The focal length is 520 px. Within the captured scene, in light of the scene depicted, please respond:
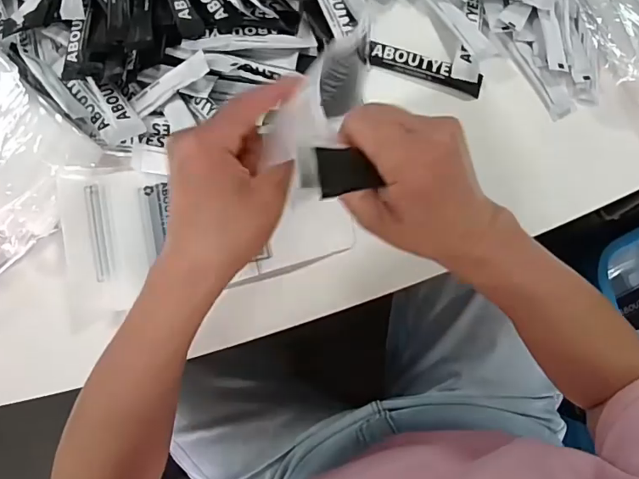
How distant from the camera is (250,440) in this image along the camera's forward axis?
52.3cm

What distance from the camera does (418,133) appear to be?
0.26m

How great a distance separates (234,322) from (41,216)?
200mm

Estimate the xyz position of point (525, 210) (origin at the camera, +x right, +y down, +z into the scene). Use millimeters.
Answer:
(187, -23, 447)

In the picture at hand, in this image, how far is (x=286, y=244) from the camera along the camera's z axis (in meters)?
0.44

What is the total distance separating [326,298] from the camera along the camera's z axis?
422mm

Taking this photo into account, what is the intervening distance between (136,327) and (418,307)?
357 millimetres

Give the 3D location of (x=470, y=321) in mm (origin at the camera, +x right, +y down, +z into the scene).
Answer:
(157, 87, 522)

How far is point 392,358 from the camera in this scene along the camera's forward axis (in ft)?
1.97

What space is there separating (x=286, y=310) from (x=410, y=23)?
291 millimetres

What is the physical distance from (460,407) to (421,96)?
0.31 m

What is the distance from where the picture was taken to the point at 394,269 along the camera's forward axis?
0.43 meters

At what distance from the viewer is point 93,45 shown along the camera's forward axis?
0.43 metres

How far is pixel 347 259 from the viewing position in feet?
1.43

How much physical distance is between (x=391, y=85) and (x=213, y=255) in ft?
0.88

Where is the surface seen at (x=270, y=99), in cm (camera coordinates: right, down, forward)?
(-2.8, -7.9, 28.7)

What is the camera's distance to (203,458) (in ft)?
1.76
